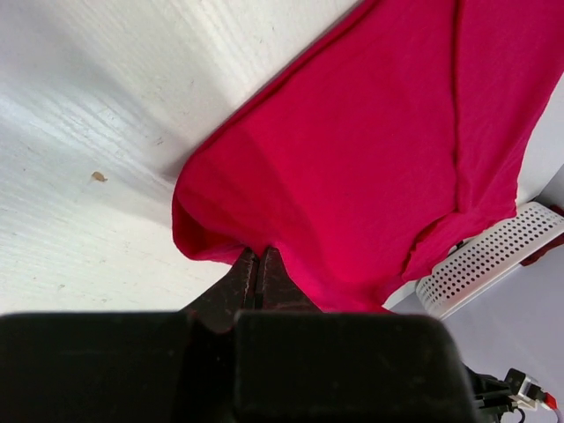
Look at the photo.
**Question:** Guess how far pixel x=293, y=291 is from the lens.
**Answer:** 9.3 cm

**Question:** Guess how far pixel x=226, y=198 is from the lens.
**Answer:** 19.1 cm

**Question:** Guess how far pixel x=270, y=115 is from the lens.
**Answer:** 16.7 cm

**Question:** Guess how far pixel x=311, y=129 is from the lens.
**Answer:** 19.3 cm

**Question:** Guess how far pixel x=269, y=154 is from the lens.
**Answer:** 19.0 cm

